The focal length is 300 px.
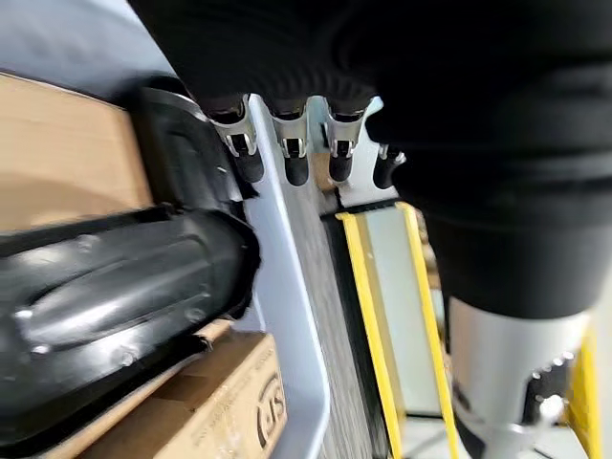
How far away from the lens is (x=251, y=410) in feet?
1.135

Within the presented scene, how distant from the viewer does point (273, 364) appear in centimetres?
39.5

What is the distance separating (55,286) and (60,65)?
0.479 ft

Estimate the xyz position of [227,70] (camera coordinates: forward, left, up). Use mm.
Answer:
(78, 22, 46)

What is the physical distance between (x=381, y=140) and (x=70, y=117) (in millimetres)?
252

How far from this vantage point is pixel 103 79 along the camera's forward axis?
22.4 centimetres

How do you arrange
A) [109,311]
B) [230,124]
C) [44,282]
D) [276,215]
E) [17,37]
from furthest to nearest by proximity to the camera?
[276,215] → [109,311] → [44,282] → [17,37] → [230,124]

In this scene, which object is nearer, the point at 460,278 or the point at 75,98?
the point at 460,278

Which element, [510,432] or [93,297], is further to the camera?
[93,297]

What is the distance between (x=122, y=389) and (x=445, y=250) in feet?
0.853

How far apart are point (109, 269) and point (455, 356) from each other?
252 millimetres

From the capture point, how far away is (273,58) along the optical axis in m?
0.070

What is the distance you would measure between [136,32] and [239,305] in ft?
0.870

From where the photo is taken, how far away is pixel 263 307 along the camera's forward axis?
431 millimetres

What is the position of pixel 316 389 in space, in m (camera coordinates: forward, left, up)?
(0.444, -0.007, -0.211)

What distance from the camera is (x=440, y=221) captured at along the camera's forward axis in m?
0.063

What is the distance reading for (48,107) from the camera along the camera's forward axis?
0.205 m

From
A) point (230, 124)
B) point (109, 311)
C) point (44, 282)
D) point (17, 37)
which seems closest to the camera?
point (230, 124)

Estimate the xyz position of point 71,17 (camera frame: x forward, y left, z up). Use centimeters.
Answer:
(16.2, 13.3, 12.7)

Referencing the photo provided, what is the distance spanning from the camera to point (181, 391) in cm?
30.4

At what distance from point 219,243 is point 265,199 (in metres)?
0.095

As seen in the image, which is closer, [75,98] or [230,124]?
[230,124]

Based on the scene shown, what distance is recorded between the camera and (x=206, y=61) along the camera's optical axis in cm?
7.7
